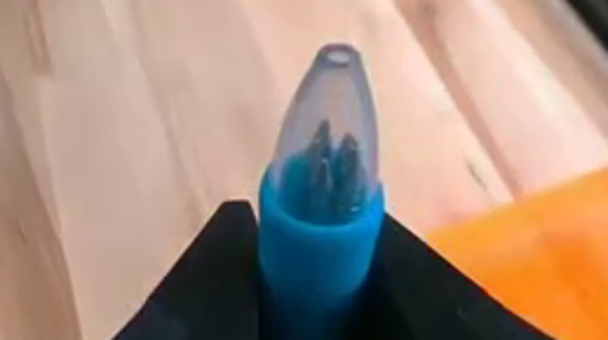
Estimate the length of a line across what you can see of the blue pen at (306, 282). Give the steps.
True span: about 1.0 cm
Endpoints: (263, 282), (361, 283)
Span in the image = sqrt((361 - 263)^2 + (283 - 282)^2) = 98 px
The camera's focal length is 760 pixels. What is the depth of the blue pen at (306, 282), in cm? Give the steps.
Distance from the camera = focal length * true span / span in the image = 760 * 1.0 / 98 = 7.8 cm
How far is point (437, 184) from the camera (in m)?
0.391
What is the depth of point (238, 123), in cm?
42.3
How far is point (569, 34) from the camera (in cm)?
44.7
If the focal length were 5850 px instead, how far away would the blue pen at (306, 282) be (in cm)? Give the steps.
Distance from the camera = focal length * true span / span in the image = 5850 * 1.0 / 98 = 59.7 cm
